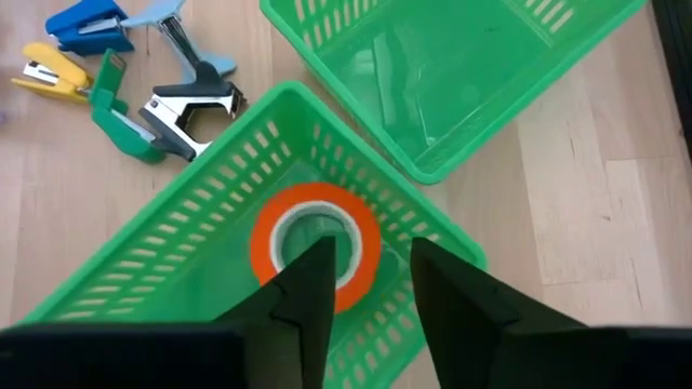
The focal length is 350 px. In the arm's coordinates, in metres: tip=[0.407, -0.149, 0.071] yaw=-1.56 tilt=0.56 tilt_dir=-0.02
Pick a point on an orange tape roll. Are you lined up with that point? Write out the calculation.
Orange tape roll: at (370, 240)
Where the gripper would land: (365, 257)
Error right in the image ≈ 0.002 m
Error up in the image ≈ 0.008 m
Image right, in the arm's axes = (cos(yaw), sin(yaw)) = (cos(-1.56), sin(-1.56)) = (0.011, -1.000)
Image up, in the arm's axes = (-sin(yaw), cos(yaw)) = (1.000, 0.011)
Move = error right · image right + error up · image up = 0.002 · (0.011, -1.000) + 0.008 · (1.000, 0.011) = (0.008, -0.002) m
New position = tip + move = (0.407, -0.149) + (0.008, -0.002) = (0.415, -0.151) m
Length of the move = √(0.008² + (-0.002)²) = 0.008 m
Lined up (within 0.02 m)? 0.008 < 0.02, so yes
